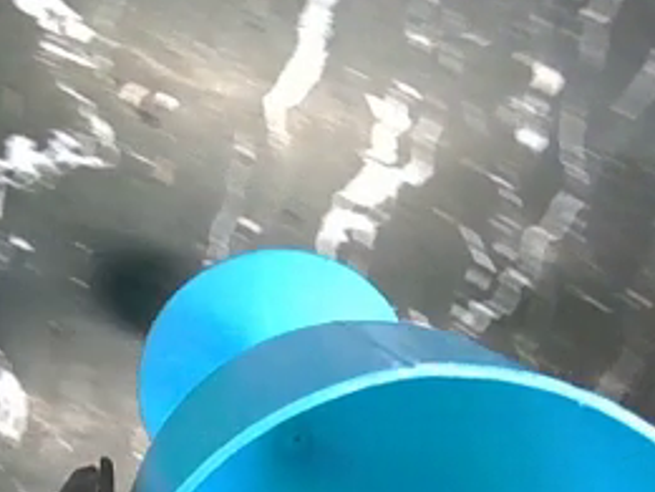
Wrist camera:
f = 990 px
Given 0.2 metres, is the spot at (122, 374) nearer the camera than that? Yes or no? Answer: No.
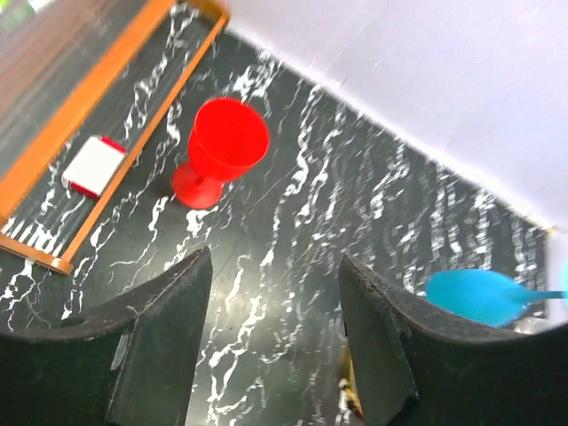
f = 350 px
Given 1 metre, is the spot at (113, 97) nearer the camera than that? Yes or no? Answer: Yes.
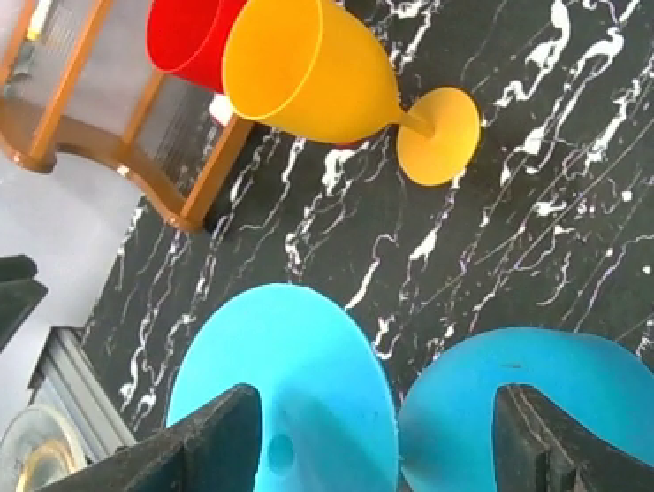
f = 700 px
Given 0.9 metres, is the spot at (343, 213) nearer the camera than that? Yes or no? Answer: Yes.
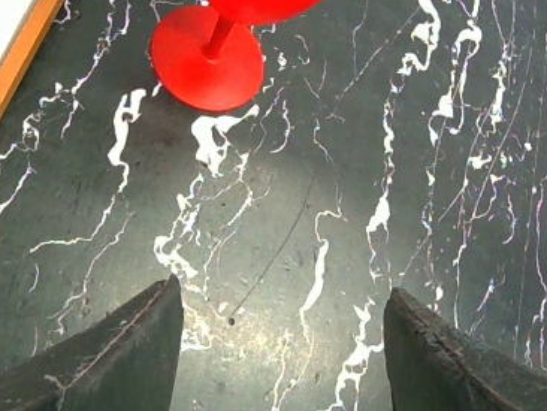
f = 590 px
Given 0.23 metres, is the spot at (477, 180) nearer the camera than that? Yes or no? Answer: No.
